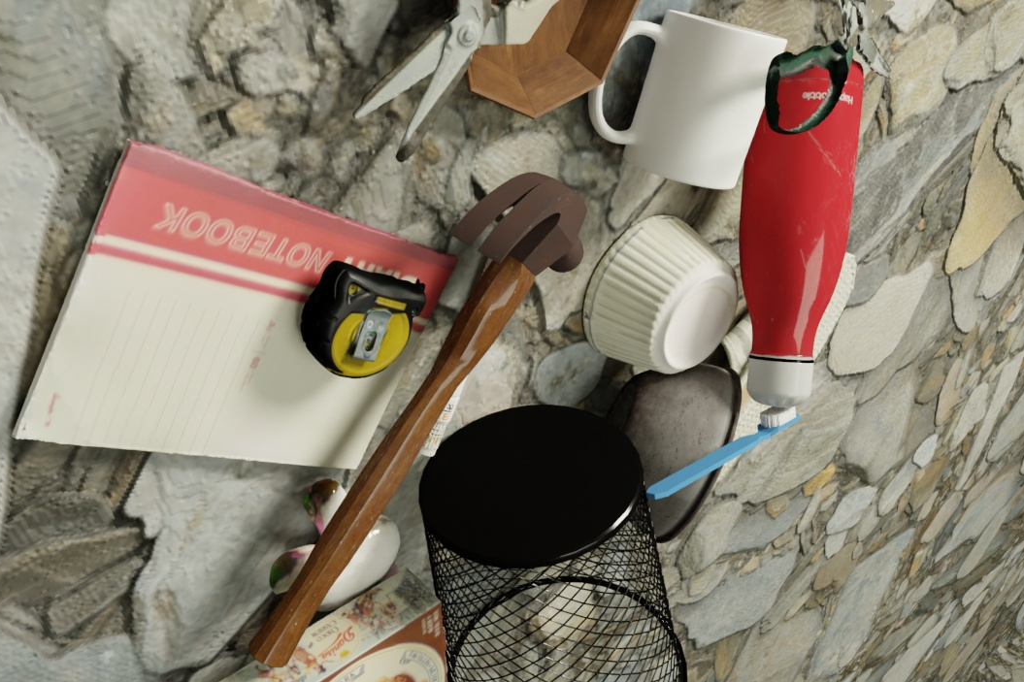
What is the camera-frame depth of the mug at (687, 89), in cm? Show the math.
Edge pixels: (708, 18), (652, 174)
True size across the view: about 10.2 cm
Size in the image = sqrt((708 - 652)^2 + (174 - 18)^2) = 166 px
Focal length: about 890 px
Depth = focal length * true size / size in the image = 890 * 10.2 / 166 = 54.7 cm
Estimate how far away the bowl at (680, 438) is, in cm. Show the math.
Edge pixels: (662, 373), (662, 543)
True size across the view: about 13.0 cm
Size in the image = 543 - 373 = 170 px
Depth = focal length * true size / size in the image = 890 * 13.0 / 170 = 68.1 cm
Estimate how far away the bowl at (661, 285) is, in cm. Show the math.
Edge pixels: (660, 215), (660, 373)
True size across the view: about 11.5 cm
Size in the image = 373 - 215 = 158 px
Depth = focal length * true size / size in the image = 890 * 11.5 / 158 = 64.8 cm
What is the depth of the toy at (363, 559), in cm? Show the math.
Edge pixels: (331, 478), (276, 594)
True size across the view: about 8.4 cm
Size in the image = sqrt((331 - 276)^2 + (594 - 478)^2) = 128 px
Depth = focal length * true size / size in the image = 890 * 8.4 / 128 = 58.4 cm
